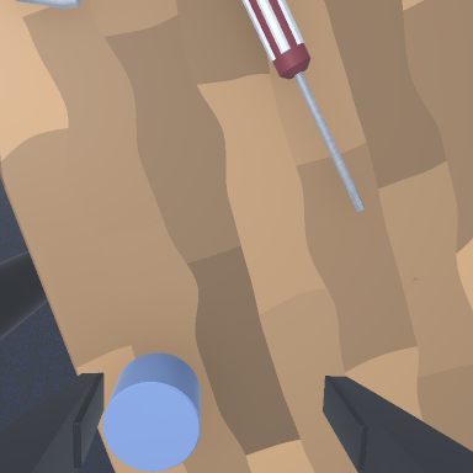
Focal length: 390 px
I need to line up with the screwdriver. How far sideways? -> right by 35 mm
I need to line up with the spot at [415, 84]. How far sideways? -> right by 97 mm
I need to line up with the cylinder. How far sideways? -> left by 25 mm
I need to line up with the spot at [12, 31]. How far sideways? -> left by 91 mm
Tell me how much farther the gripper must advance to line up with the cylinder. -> approx. 28 mm
